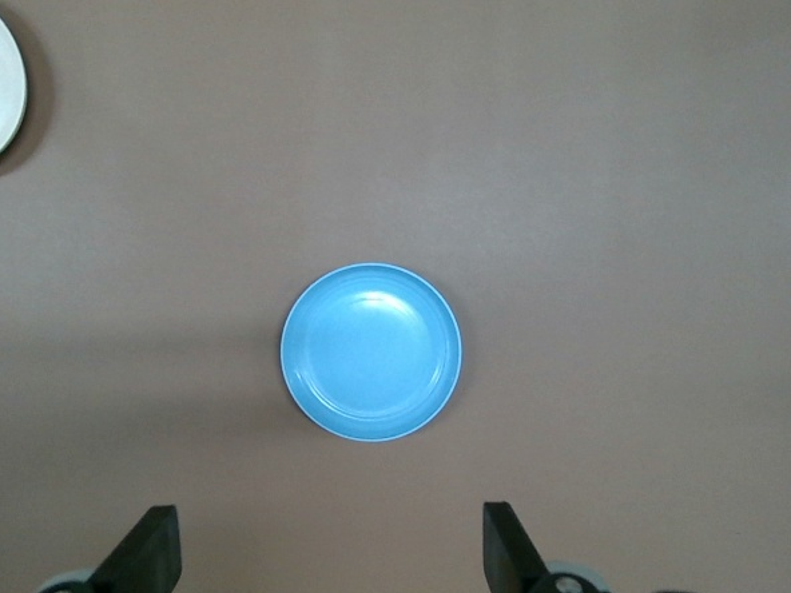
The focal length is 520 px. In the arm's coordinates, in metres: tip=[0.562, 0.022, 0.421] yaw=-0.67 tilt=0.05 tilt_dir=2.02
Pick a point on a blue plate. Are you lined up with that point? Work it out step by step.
Blue plate: pixel (372, 353)
Spot straight below the gripper: (368, 340)
Gap right in the image ≈ 0.004 m
Gap up in the image ≈ -0.015 m
Image right, in the arm's axes = (cos(yaw), sin(yaw)) = (cos(-0.67), sin(-0.67)) = (0.784, -0.621)
Image up, in the arm's axes = (-sin(yaw), cos(yaw)) = (0.621, 0.784)
Move = gap right × image right + gap up × image up = 0.004 × (0.784, -0.621) + (-0.015) × (0.621, 0.784) = (-0.006, -0.014) m
New position = tip + move = (0.562, 0.022) + (-0.006, -0.014) = (0.556, 0.008) m
Length of the move = √((-0.006)² + (-0.014)²) = 0.015 m
Lined up (within 0.02 m)? 0.015 < 0.02, so yes
